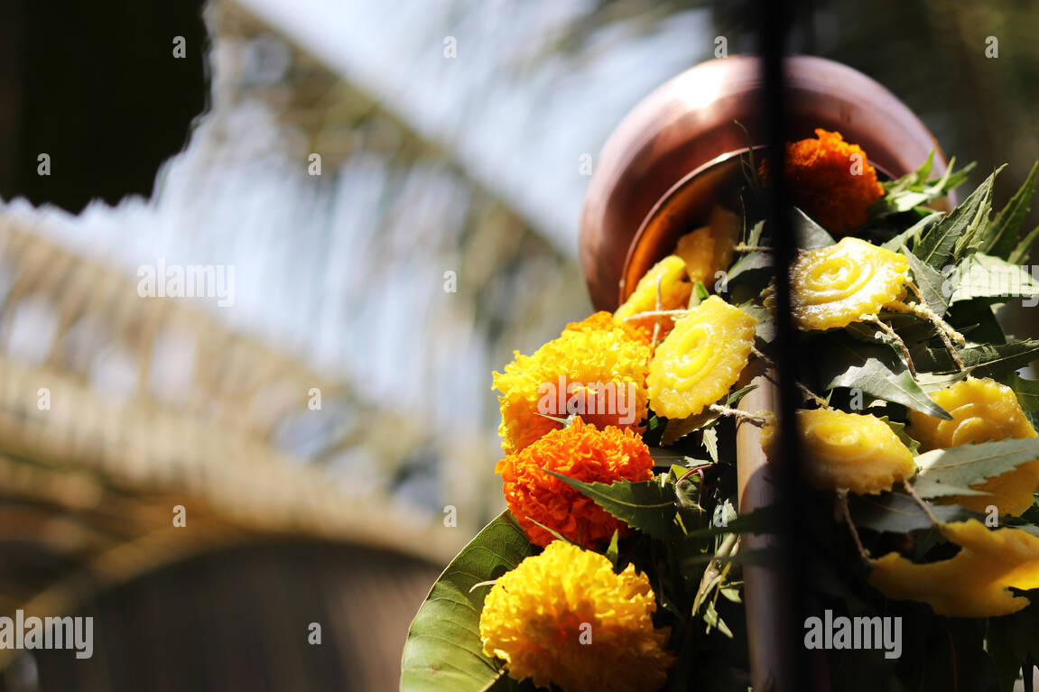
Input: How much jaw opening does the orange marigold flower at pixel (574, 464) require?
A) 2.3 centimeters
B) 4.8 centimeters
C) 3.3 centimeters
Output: B
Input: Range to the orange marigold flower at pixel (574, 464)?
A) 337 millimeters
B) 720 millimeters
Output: A
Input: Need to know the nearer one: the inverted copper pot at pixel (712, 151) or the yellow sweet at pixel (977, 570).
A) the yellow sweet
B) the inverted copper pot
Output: A
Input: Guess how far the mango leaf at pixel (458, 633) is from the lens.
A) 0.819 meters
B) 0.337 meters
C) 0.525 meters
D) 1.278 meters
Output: B
